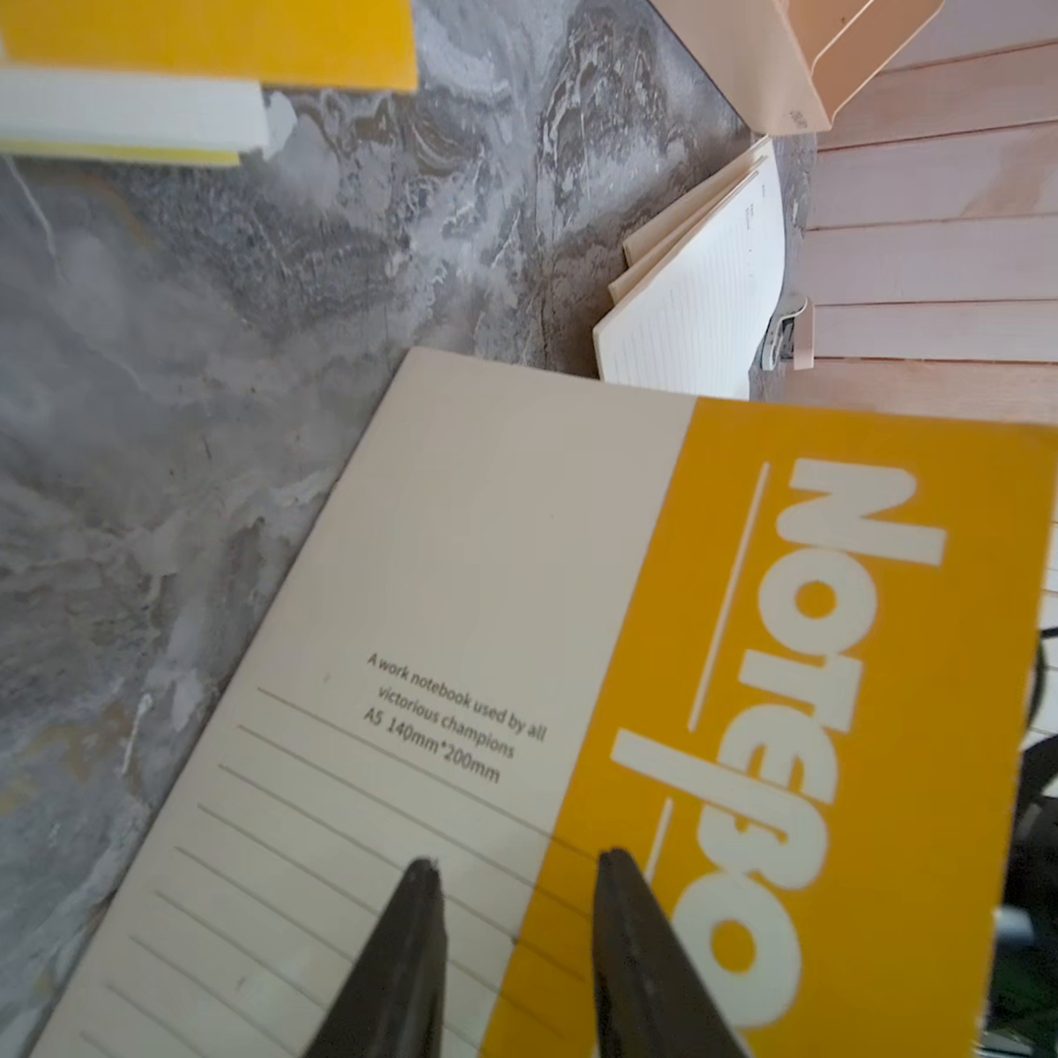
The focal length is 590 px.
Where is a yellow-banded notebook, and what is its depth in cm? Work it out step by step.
Position in the image: (662, 626)
Endpoints: (220, 702), (1011, 801)
Apparent size = √((1011 - 220)² + (801 - 702)²) = 797 px
True size ≈ 14.4 cm
Distance = focal length × true size / apparent size = 590 × 14.4 / 797 = 10.7 cm
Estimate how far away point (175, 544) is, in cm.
11.8
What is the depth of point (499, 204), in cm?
18.3
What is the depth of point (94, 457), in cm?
10.3
